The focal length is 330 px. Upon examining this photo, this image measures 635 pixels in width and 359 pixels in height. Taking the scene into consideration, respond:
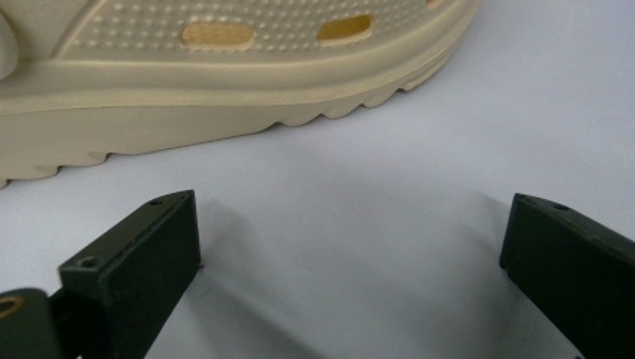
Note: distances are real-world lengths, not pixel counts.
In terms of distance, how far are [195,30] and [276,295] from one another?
0.090 meters

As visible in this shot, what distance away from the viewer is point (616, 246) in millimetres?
63

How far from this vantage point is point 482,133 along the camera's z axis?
0.460 feet

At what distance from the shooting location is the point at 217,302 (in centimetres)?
11.1

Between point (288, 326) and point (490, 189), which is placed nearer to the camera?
point (288, 326)

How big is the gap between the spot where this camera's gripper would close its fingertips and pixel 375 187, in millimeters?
22

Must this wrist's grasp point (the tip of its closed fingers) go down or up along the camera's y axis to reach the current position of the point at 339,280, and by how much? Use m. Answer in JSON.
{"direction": "down", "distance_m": 0.029}

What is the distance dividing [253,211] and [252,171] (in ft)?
0.058

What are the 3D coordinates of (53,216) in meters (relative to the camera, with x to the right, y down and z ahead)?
(-0.103, 0.014, 0.126)

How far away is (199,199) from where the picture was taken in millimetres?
128

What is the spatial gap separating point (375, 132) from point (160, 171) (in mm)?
92

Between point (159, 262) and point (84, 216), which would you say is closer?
point (159, 262)

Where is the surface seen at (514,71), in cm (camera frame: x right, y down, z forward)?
(9.6, -5.2, 15.6)

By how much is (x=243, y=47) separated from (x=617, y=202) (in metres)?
0.152

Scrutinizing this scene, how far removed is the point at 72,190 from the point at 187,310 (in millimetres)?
71

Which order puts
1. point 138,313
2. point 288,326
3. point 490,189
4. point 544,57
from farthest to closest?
point 544,57 > point 490,189 > point 288,326 > point 138,313

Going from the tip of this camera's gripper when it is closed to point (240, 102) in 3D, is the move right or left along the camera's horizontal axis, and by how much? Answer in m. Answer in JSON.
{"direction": "left", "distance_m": 0.038}

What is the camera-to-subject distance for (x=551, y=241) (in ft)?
0.245

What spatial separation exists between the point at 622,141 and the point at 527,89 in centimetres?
4.3

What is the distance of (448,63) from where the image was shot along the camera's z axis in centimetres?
15.9

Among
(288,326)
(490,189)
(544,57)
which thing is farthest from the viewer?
(544,57)

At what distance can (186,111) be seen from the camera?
0.395 feet

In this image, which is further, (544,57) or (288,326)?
(544,57)

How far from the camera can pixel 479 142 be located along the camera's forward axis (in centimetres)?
13.8

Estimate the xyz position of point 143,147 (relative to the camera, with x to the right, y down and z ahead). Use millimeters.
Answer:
(-70, -13, 131)

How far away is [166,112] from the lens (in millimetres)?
119

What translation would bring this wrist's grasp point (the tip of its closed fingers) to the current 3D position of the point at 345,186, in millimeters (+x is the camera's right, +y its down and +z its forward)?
(2, -4, 17)
